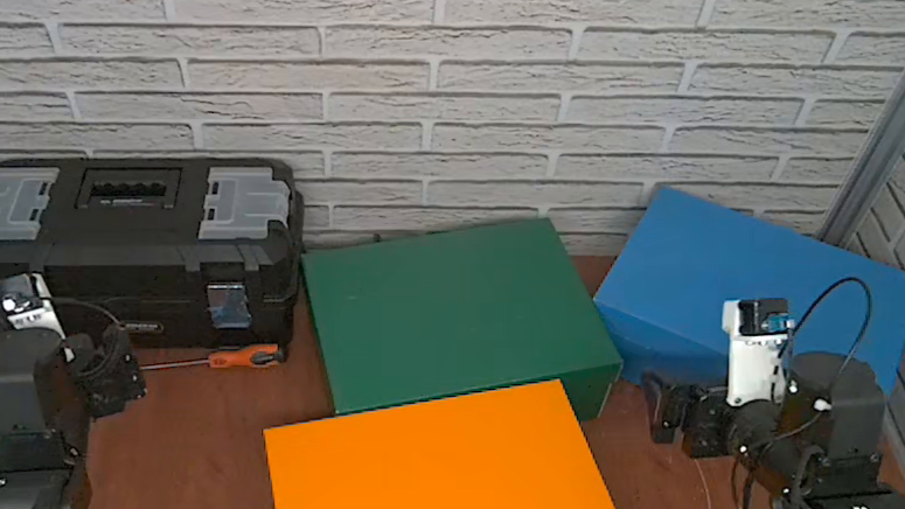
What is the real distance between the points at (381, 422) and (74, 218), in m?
0.453
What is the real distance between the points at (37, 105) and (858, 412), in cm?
97.6
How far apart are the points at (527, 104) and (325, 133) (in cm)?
26.3
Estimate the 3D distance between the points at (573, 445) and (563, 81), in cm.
46.1
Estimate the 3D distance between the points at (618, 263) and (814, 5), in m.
0.363
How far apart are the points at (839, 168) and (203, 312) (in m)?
0.881
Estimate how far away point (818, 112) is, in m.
1.087
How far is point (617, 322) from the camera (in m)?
1.027
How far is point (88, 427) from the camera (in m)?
0.705
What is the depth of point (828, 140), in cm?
112.3
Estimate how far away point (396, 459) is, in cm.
88.9
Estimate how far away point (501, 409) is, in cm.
93.2
